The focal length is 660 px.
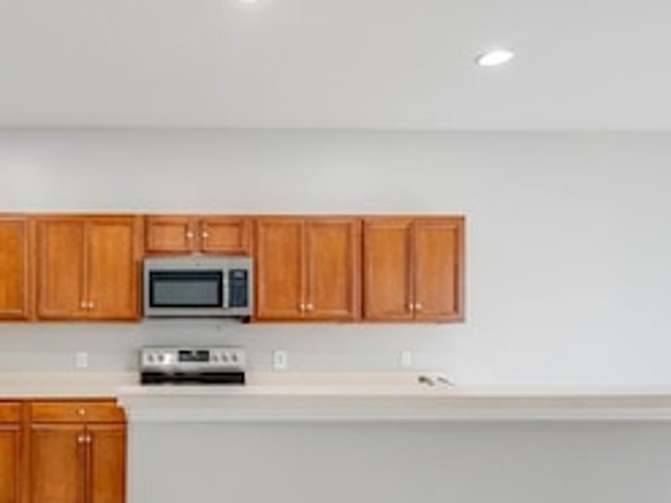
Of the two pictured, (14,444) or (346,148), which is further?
(346,148)

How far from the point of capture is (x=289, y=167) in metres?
5.28

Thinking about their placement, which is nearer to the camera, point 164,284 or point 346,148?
point 164,284

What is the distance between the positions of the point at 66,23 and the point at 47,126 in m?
1.66

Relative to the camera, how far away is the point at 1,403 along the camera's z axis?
386 cm

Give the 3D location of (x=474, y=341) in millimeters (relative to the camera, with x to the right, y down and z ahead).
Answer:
(963, 726, 5580)

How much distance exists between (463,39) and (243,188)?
1836 mm

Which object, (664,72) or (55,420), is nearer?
(55,420)

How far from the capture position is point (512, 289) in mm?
5722

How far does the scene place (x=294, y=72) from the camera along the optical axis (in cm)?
418

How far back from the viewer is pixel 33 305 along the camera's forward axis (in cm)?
429

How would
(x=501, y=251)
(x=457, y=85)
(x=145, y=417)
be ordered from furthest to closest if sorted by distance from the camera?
(x=501, y=251), (x=457, y=85), (x=145, y=417)

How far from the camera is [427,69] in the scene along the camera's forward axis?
437 centimetres

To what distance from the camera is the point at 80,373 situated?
4.54 metres

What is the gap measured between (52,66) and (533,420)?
3041 mm

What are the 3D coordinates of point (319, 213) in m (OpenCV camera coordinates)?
(-0.19, -0.27, 5.28)

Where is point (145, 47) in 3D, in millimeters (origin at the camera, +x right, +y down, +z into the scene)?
(-1045, -1096, 3593)

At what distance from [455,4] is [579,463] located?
214 cm

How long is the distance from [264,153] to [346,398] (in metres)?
3.23

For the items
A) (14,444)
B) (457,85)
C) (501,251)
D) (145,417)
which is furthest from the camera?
(501,251)

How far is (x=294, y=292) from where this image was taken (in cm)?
493

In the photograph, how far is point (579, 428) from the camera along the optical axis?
2.64m

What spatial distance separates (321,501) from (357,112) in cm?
331
